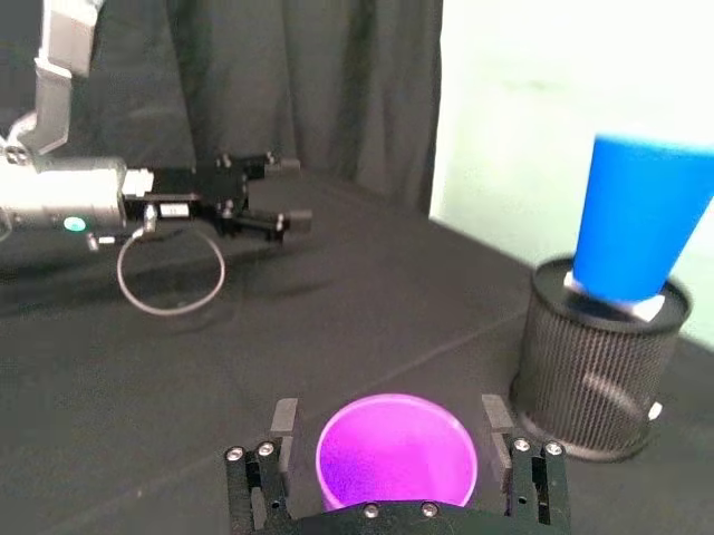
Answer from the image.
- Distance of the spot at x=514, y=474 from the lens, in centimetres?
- About 12.9 centimetres
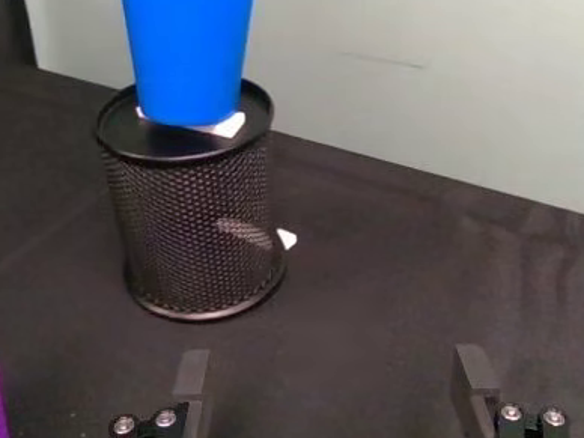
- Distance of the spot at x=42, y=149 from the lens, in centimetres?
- About 43.5 centimetres
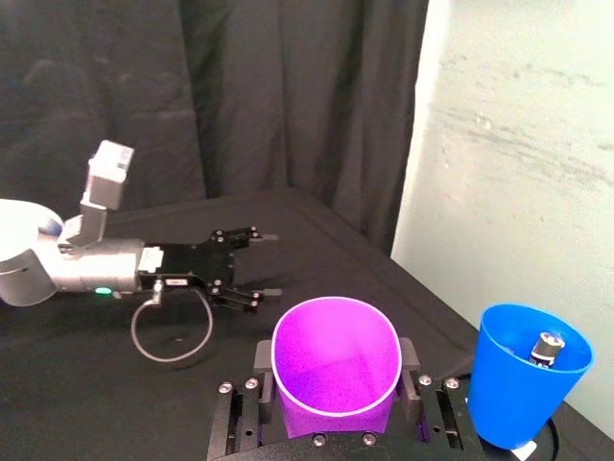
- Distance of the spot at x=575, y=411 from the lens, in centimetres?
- About 39.2 centimetres
